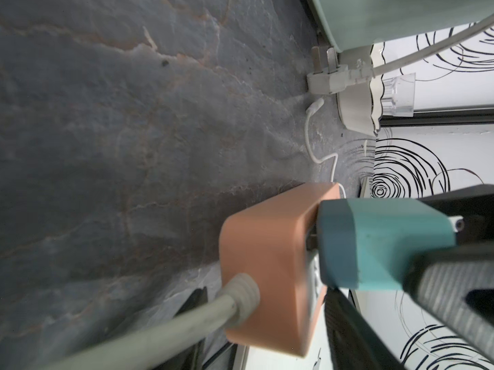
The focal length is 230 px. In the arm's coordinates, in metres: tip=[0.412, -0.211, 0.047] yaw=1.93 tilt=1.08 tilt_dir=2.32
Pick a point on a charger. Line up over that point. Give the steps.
Charger: pixel (382, 240)
Where the gripper would land: (264, 297)
Gap right in the picture: about 0.011 m
Gap up in the picture: about 0.029 m
Picture right, in the arm's axes = (cos(yaw), sin(yaw)) = (cos(1.93), sin(1.93)) = (-0.352, 0.936)
Picture up, in the arm's axes = (-sin(yaw), cos(yaw)) = (-0.936, -0.352)
Move = gap right * picture right + gap up * picture up = 0.011 * (-0.352, 0.936) + 0.029 * (-0.936, -0.352) = (-0.031, 0.000) m
Goal = tip + move = (0.412, -0.211) + (-0.031, 0.000) = (0.381, -0.211) m
Length of the move = sqrt((-0.031)^2 + 0.000^2) = 0.031 m
Lined up before the move (within 0.02 m)? 0.031 >= 0.02, so no
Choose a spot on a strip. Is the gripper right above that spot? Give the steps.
Strip: pixel (265, 262)
Where the gripper would land: (264, 297)
Gap right in the picture: about -0.007 m
Gap up in the picture: about 0.020 m
Picture right, in the arm's axes = (cos(yaw), sin(yaw)) = (cos(1.93), sin(1.93)) = (-0.352, 0.936)
Picture up, in the arm's axes = (-sin(yaw), cos(yaw)) = (-0.936, -0.352)
Move = gap right * picture right + gap up * picture up = -0.007 * (-0.352, 0.936) + 0.020 * (-0.936, -0.352) = (-0.016, -0.014) m
Goal = tip + move = (0.412, -0.211) + (-0.016, -0.014) = (0.396, -0.225) m
Length of the move = sqrt((-0.016)^2 + (-0.014)^2) = 0.021 m
Lined up (within 0.02 m)? 0.021 >= 0.02, so no
